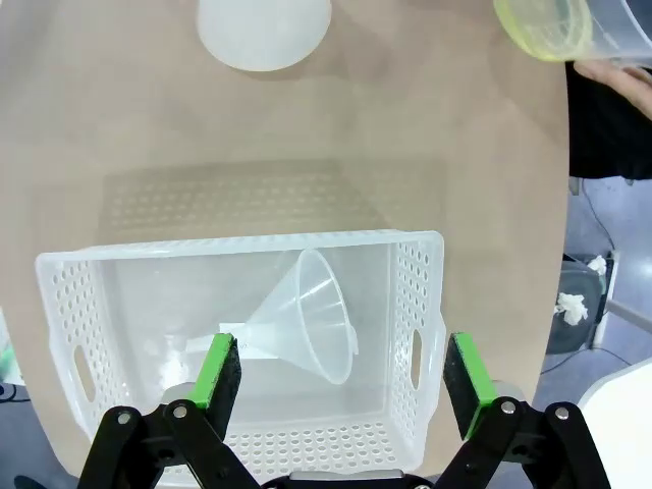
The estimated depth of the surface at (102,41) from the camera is 0.24m.
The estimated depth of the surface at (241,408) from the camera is 0.32m.
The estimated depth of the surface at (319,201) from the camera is 0.30m.
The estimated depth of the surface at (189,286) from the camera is 0.30m.
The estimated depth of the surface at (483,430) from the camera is 0.09m.
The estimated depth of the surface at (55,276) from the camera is 0.22m.
